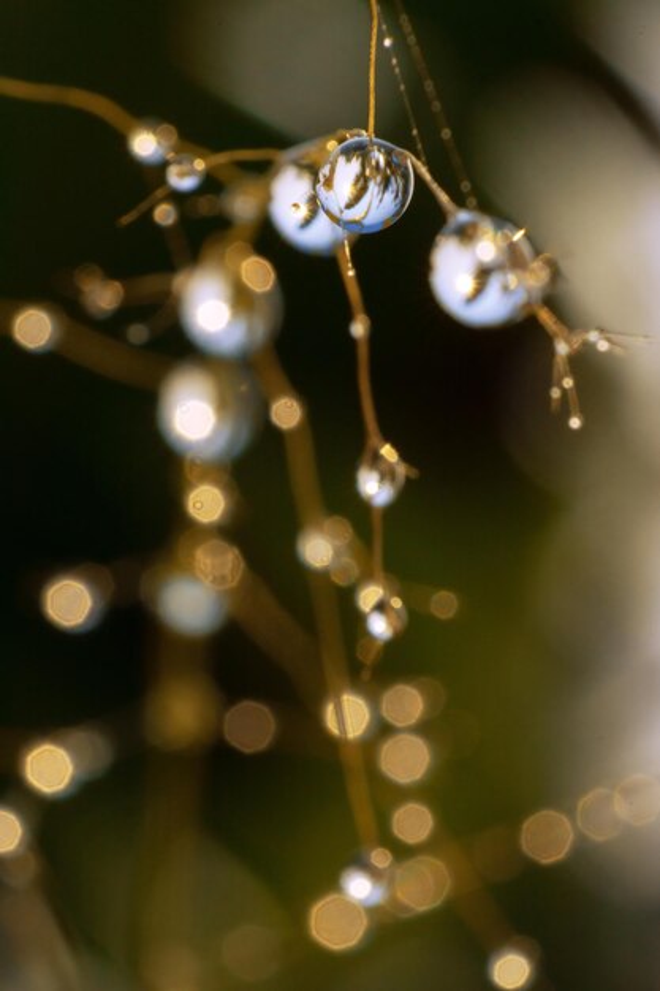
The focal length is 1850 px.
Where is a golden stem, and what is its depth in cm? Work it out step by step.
Position in the image: (325, 600)
Opposite edges: (273, 349), (367, 842)
Span in pixels = sqrt((367 - 273)^2 + (842 - 349)^2) = 502 px
True span: about 1.5 cm
Distance = focal length * true span / span in pixels = 1850 * 1.5 / 502 = 5.5 cm
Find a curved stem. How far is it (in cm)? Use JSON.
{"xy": [434, 187], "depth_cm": 4.1}
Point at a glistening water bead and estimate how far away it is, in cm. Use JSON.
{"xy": [486, 271], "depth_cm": 4.2}
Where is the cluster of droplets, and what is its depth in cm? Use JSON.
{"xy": [166, 154], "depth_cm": 4.9}
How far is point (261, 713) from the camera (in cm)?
5.9
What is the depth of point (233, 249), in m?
0.05
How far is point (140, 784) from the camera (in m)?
0.06
